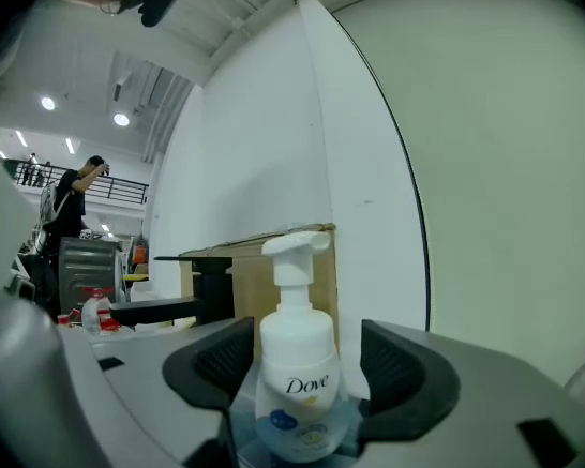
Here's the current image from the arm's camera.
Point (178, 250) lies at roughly 26.9 inches from the camera.
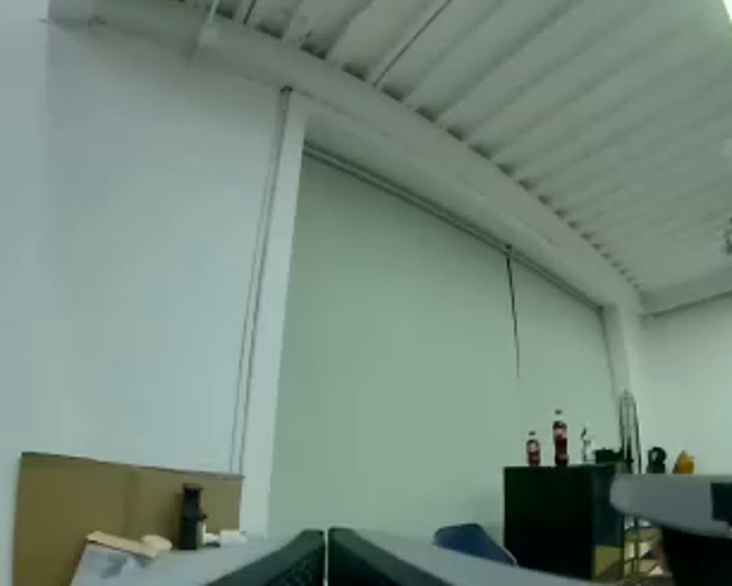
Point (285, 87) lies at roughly 65.3 inches from the camera.
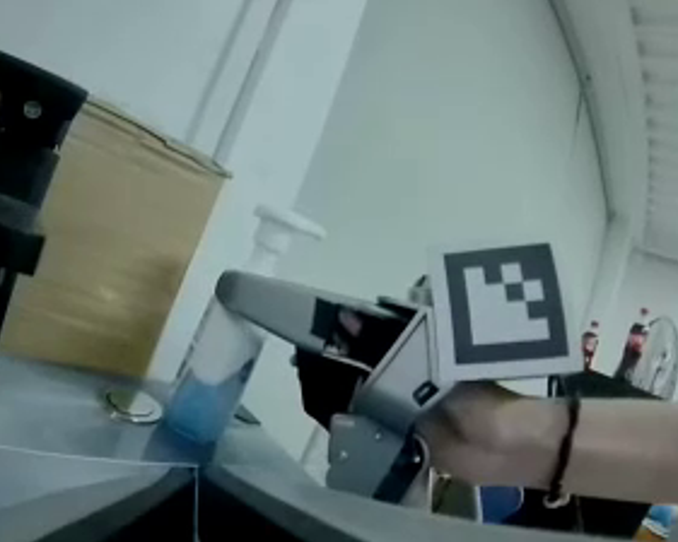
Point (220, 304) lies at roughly 8.4 inches from the camera.
